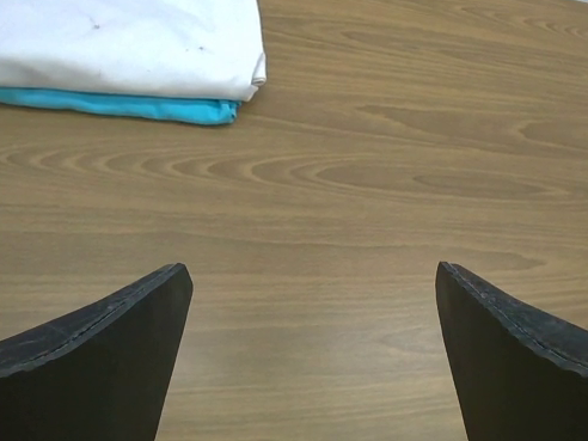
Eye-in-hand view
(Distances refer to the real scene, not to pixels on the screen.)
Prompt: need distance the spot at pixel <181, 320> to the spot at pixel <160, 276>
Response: 2.2 cm

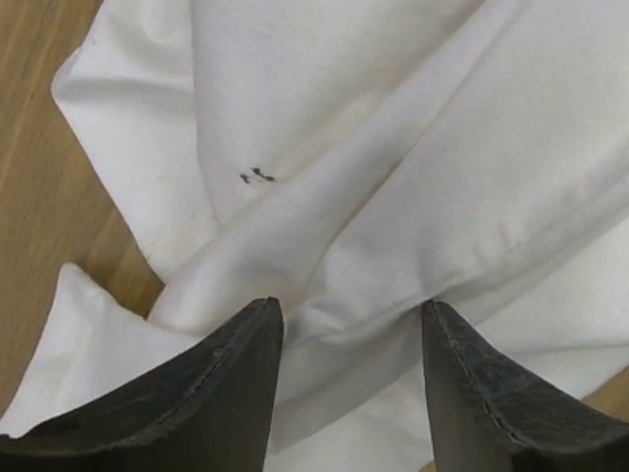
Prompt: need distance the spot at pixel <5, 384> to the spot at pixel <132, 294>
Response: 5.7 cm

